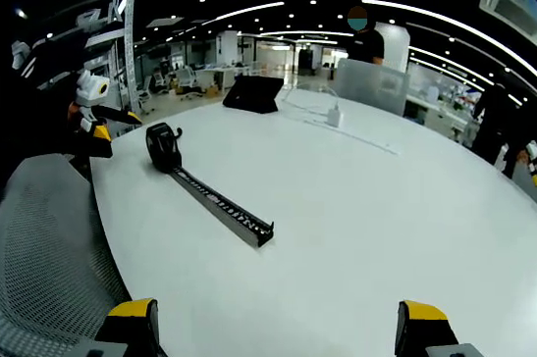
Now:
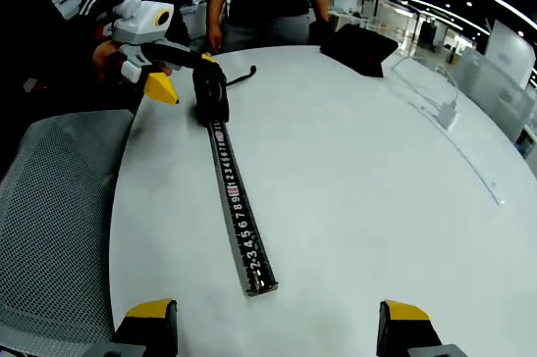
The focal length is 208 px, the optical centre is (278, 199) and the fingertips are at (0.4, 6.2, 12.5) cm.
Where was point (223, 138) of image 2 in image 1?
[186, 176]
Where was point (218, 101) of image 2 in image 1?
[172, 151]
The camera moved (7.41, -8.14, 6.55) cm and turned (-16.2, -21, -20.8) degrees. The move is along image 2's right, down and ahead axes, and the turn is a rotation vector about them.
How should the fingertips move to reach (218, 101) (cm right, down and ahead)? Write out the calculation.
In image 1: (172, 151)
Lens distortion: too large to triangulate
Estimated depth ≈ 26.9 cm
Right of the camera ≈ -8.7 cm
Down from the camera ≈ -14.2 cm
Offset = (right, down, depth) - fingertips = (-8.7, -14.2, 26.9) - (0.4, 6.2, 12.5) = (-9.1, -20.4, 14.4) cm
Between the fingers? no
